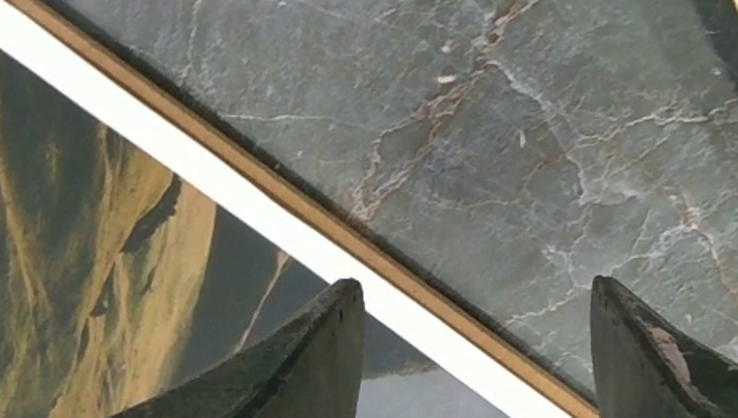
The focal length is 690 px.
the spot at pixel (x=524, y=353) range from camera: 18 centimeters.
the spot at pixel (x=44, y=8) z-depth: 18 centimeters.
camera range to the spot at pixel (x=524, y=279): 17 centimeters.
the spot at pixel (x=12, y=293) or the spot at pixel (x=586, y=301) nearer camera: The spot at pixel (x=586, y=301).
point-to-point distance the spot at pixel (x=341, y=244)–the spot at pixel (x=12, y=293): 12 centimeters.
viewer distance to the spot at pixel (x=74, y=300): 23 centimeters.
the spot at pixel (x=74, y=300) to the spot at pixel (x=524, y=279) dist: 14 centimeters.
